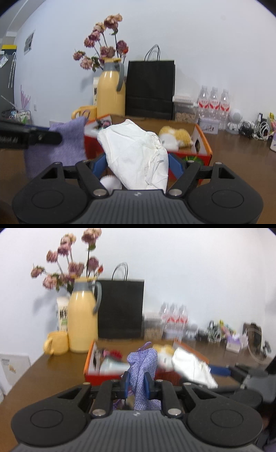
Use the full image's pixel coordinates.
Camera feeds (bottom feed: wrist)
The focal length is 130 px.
Query: i need the depth for the surface at (241, 288)
Report lengths in millimetres. Tell me briefly.
Result: About 821 mm from the camera.
Query: Judging from the image, how far is the surface at (241, 288) from the surface at (195, 333)? Report lengths in millimetres. Tell me briefly.
Result: The distance is about 709 mm.
Query: How long would a straight line from the surface at (123, 236) to the surface at (53, 303) be? Report lengths in millimetres. Tell me briefly.
Result: About 601 mm.
Query: Give me the direct distance from the surface at (45, 391) to the surface at (38, 300). Report lengths in millimetres. Tell me briefly.
Result: roughly 668 mm
Query: Pick the farther one: the surface at (195, 333) or the surface at (38, 300). Tell me briefly.
Result: The surface at (195, 333) is farther.
Query: Is distance camera to the surface at (53, 303) smaller than 1000 mm?
Result: yes
